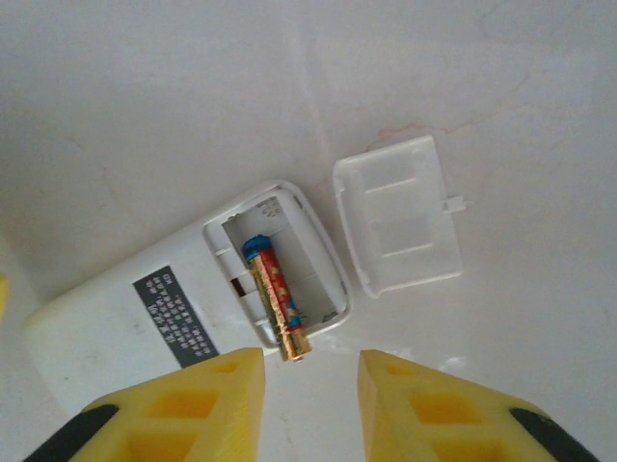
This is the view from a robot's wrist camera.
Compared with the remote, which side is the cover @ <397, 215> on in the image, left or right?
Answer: right
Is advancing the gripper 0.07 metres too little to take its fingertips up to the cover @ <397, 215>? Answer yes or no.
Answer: no
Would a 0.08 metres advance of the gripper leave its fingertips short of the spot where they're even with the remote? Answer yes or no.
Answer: no
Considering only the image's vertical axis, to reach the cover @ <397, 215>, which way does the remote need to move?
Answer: up
